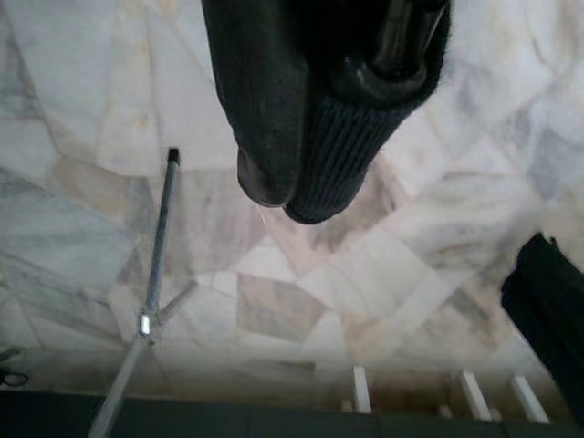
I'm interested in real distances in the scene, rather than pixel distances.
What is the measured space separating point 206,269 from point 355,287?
1.384 ft

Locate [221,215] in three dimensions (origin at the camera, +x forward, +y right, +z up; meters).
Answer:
(0.896, -0.173, 0.022)

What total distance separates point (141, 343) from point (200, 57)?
54.6 centimetres

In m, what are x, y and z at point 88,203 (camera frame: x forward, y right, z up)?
(0.882, -0.495, 0.052)

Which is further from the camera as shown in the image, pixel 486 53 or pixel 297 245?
pixel 297 245

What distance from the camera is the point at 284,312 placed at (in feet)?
3.638

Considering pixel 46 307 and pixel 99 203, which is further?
pixel 46 307

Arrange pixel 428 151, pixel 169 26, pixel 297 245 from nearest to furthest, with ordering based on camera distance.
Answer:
pixel 169 26, pixel 428 151, pixel 297 245

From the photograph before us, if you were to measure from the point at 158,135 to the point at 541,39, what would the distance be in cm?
77.4

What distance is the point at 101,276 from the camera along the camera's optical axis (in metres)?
1.021

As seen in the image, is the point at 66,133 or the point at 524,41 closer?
the point at 524,41

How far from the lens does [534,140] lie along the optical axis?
0.778 meters

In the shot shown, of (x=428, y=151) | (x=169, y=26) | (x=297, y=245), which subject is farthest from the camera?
(x=297, y=245)

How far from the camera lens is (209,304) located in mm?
1088

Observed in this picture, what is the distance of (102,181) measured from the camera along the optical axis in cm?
85.0

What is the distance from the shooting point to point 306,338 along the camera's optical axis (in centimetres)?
118.7

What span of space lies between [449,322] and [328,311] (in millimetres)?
384

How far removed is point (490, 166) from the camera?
0.812 metres

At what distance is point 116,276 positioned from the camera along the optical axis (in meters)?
1.021

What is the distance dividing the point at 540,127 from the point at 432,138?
227 millimetres

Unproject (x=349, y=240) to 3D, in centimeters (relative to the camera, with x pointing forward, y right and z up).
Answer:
(93.5, 15.0, -4.1)

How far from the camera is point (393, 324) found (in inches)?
44.81

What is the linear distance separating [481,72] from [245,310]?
855 mm
